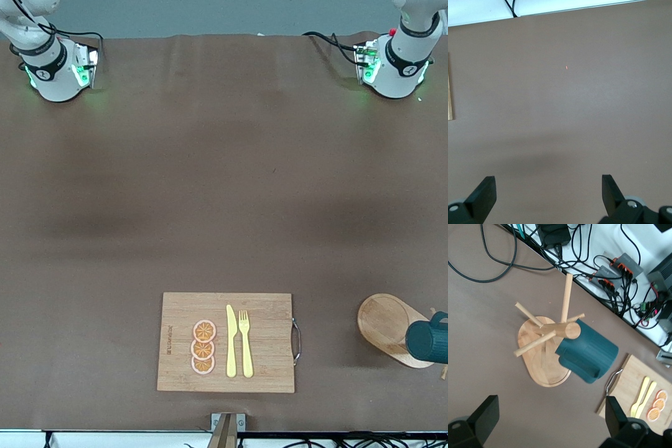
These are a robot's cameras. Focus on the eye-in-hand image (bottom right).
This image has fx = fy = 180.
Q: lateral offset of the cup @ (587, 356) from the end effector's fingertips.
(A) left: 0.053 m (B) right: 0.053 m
(B)
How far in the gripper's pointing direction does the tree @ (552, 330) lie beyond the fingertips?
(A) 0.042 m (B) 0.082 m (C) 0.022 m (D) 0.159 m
(D)
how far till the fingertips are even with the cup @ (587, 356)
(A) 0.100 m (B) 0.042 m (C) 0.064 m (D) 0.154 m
(D)
